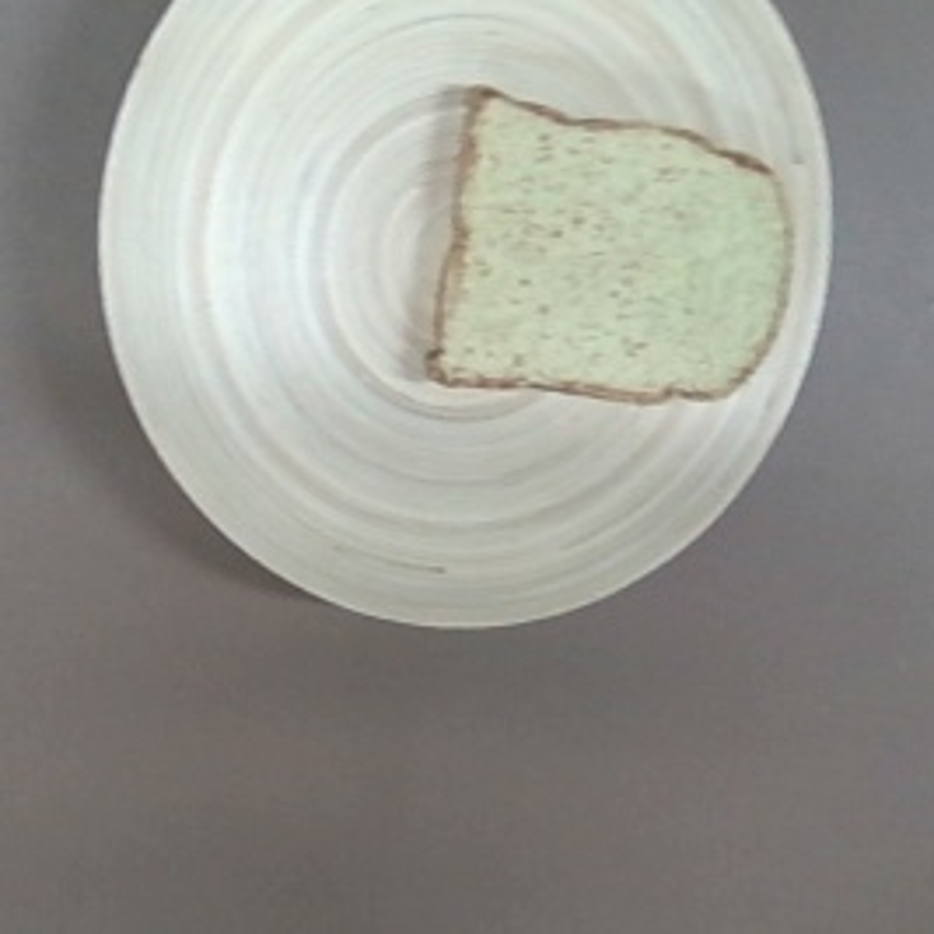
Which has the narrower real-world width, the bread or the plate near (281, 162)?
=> the bread
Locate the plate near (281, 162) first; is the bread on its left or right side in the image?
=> right
